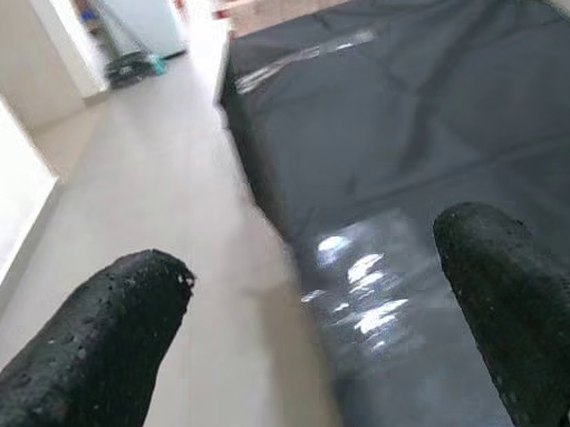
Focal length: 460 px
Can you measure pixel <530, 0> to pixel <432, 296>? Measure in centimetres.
46.8 centimeters
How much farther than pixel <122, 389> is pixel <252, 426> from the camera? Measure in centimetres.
85.4 centimeters
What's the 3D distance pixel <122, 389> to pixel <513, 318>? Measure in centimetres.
6.3 centimeters
